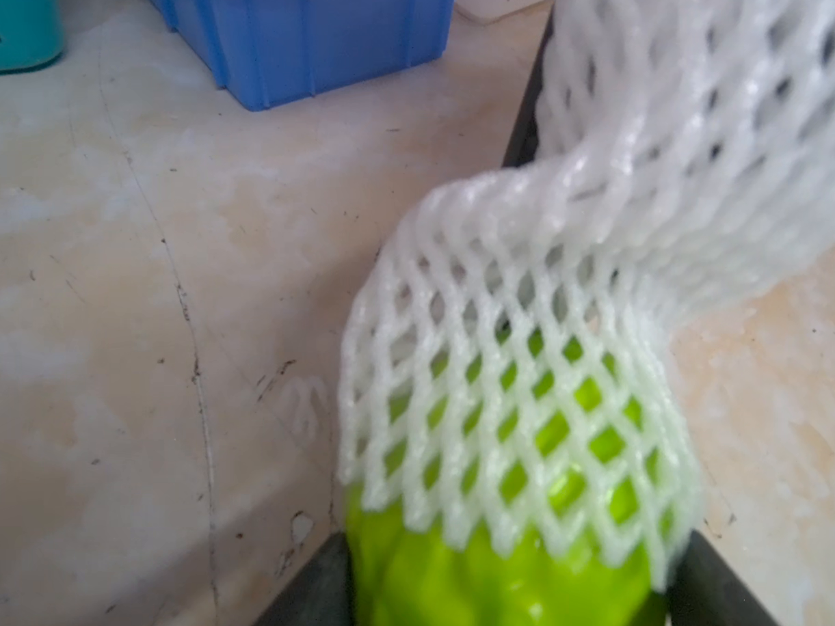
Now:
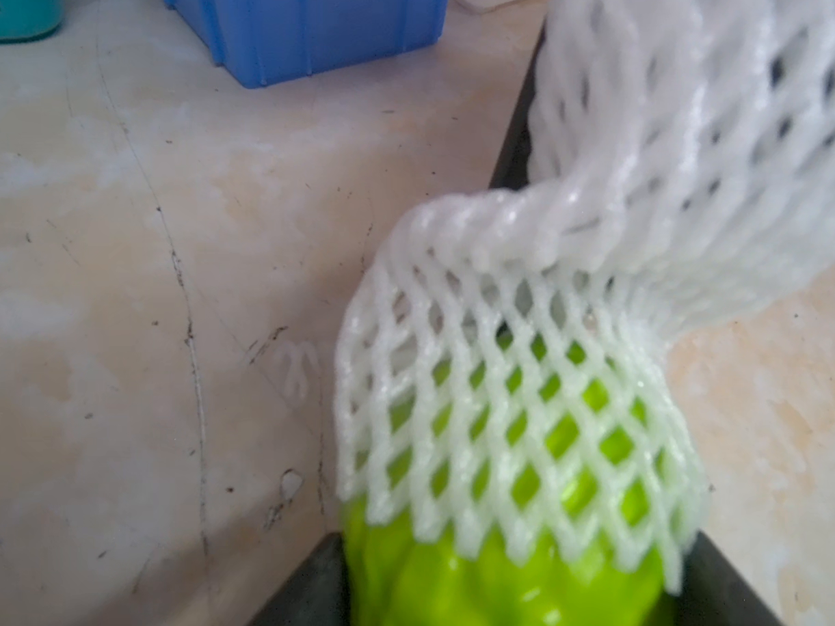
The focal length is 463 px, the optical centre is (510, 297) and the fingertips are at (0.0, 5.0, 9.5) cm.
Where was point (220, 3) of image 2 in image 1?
[222, 26]
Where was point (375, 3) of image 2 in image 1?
[378, 20]
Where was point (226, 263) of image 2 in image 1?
[232, 295]
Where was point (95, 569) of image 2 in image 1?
[104, 624]
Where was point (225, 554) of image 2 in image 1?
[235, 604]
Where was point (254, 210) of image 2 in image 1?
[260, 238]
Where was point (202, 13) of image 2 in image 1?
[204, 35]
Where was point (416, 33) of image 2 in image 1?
[420, 48]
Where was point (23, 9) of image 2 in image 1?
[24, 39]
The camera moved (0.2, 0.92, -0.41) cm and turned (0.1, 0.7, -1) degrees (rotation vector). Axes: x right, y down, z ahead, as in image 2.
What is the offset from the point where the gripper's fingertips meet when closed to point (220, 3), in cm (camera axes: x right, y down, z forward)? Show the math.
Same point in image 1: (222, 26)
Lens distortion: small, but non-square pixels can throw off triangulation
Depth ≈ 18.4 cm
Right of the camera ≈ -11.6 cm
Down from the camera ≈ -11.0 cm
Offset = (right, down, depth) − fingertips = (-11.6, -11.0, 18.4) − (0.0, 5.0, 9.5) = (-11.6, -16.0, 8.9) cm
Between the fingers? no
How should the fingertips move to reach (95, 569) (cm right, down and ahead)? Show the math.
Same point in image 1: (104, 624)
Lens distortion: small
Without the rotation = (104, 624) rotated by (-0.1, -0.7, 1) degrees = (88, 622)
Disparity in y = 622 − 569 = 53 px
Pixels from centre = 622 − 297 = 325 px
Depth = (focal length × move down − pixels from centre × move ahead) / disparity = (463 × 0.92 − 325 × (-0.41)) / 53 = (425.96 − (-133.25)) / 53 = 559.21 / 53 = 10.6 cm
Right of the camera ≈ -9.6 cm
Down from the camera ≈ 5.9 cm
Offset = (right, down, depth) − fingertips = (-9.6, 5.9, 10.6) − (0.0, 5.0, 9.5) = (-9.6, 0.9, 1.1) cm
Between the fingers? no
